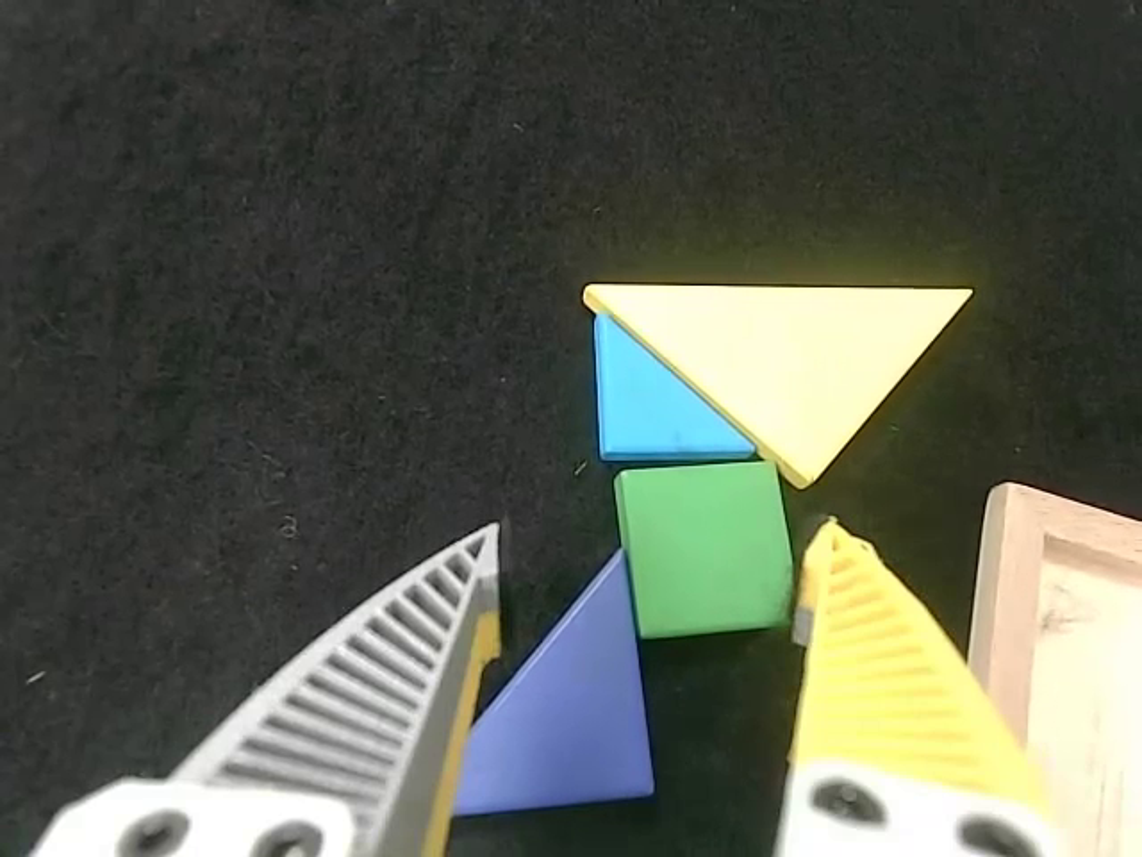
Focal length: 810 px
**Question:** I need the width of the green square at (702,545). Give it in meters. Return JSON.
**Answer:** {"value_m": 0.036}

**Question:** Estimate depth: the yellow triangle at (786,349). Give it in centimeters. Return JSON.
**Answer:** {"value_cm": 19.0}

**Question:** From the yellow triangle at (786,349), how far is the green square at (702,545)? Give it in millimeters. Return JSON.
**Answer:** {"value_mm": 52}

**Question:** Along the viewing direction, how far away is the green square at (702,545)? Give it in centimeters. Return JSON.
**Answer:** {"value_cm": 17.2}

